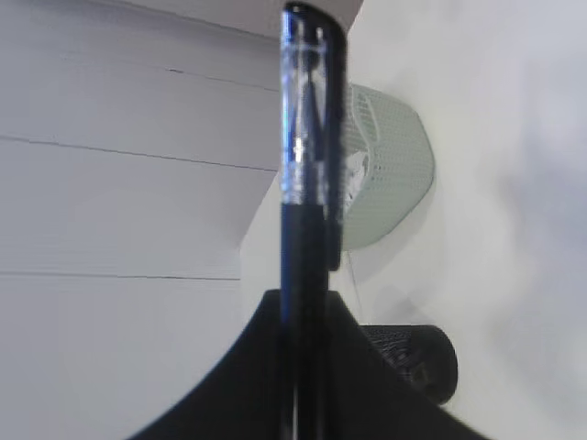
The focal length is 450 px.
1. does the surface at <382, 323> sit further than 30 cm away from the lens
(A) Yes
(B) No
A
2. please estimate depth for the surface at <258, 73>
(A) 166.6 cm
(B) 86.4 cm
A
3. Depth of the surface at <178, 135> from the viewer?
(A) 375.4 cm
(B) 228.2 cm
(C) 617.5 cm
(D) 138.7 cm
D
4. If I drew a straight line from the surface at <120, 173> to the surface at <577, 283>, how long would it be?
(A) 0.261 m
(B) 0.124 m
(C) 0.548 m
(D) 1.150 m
D
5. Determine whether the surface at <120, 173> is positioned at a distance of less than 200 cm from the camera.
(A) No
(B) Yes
B
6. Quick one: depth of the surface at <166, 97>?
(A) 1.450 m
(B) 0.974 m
A
